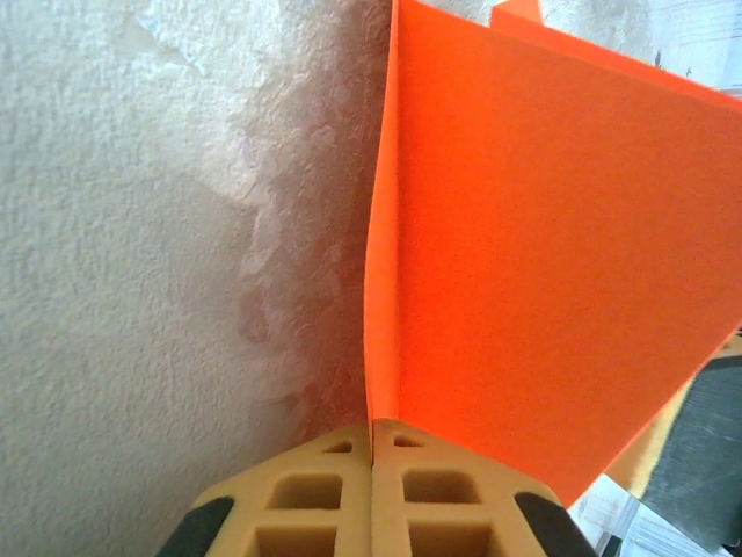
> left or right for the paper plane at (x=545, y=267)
Right
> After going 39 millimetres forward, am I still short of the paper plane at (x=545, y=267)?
No
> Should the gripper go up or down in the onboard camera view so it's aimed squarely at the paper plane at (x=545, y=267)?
Up
